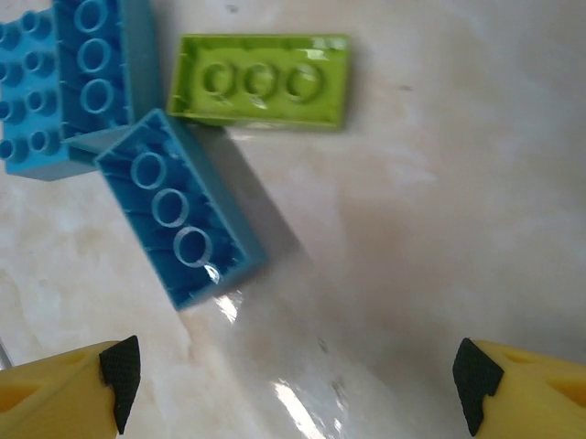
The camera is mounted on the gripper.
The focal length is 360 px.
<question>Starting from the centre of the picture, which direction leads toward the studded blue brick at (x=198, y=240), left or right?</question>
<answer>left</answer>
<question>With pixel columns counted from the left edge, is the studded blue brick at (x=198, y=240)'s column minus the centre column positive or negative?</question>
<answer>negative</answer>
